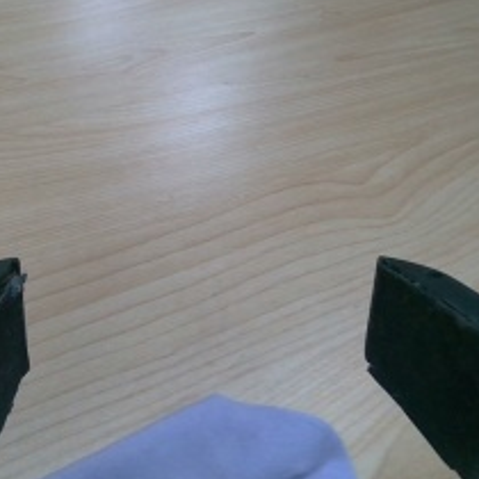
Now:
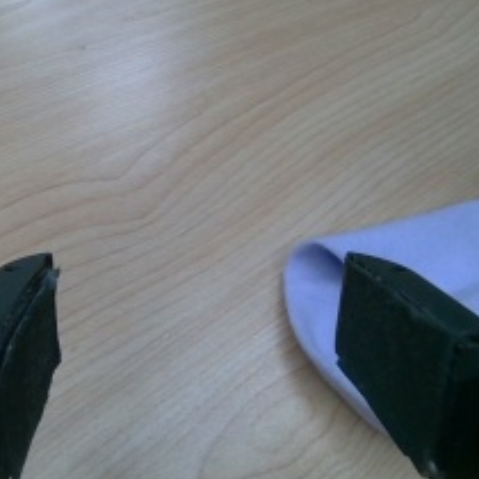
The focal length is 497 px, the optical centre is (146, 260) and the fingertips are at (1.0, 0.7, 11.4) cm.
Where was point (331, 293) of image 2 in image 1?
out of view
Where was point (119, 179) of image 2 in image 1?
[363, 184]
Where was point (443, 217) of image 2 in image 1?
out of view
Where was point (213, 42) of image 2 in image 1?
[416, 87]
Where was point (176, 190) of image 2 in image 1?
[412, 200]
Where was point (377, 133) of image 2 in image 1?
out of view
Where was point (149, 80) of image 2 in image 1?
[368, 111]
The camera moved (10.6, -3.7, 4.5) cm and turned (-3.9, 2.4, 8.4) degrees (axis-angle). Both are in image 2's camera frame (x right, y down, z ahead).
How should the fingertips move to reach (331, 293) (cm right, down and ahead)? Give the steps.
In image 1: out of view, so can't triangulate
Depth ≈ 17.4 cm
Right of the camera = (x - centre x) * depth / focal length = (331 - 146) * 17.4 / 497 = 6.5 cm
Down from the camera = (y - centre y) * depth / focal length = (293 - 260) * 17.4 / 497 = 1.2 cm
Offset = (right, down, depth) - fingertips = (6.5, 1.2, 17.4) - (1.0, 0.7, 11.4) = (5.5, 0.5, 6.0) cm
If I closed now, would that point be between the fingertips? no
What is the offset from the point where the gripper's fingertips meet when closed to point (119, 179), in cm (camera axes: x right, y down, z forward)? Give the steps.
In image 1: (363, 184)
Lens distortion: small
Without the rotation = (363, 184) rotated by (3.9, -2.4, -8.4) degrees = (326, 121)
Parallax in x = 326 - 119 = 207 px
Pixels from centre = 326 - 146 = 180 px
Depth = (focal length * move right - pixels from centre * move ahead) / parallax = (497 * 10.6 - 180 * 4.5) / 207 = (5268.2 - 810) / 207 = 4458.2 / 207 = 21.5 cm
Right of the camera = (x - centre x) * depth / focal length = (119 - 146) * 21.5 / 497 = -1.2 cm
Down from the camera = (y - centre y) * depth / focal length = (179 - 260) * 21.5 / 497 = -3.5 cm
Offset = (right, down, depth) - fingertips = (-1.2, -3.5, 21.5) - (1.0, 0.7, 11.4) = (-2.2, -4.2, 10.1) cm
If I closed now, would that point be between the fingertips? no
